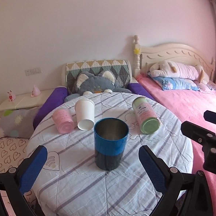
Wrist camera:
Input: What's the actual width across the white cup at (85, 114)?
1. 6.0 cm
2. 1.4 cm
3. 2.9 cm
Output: 1. 6.0 cm
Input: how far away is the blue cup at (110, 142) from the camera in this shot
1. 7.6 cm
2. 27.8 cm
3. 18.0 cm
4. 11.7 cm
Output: 3. 18.0 cm
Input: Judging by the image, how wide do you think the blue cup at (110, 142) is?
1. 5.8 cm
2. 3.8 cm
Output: 1. 5.8 cm
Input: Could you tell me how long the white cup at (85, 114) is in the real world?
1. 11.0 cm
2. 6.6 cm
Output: 1. 11.0 cm
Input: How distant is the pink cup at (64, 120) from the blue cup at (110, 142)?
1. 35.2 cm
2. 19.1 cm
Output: 2. 19.1 cm
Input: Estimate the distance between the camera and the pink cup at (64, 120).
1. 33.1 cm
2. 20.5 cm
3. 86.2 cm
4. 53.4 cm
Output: 1. 33.1 cm
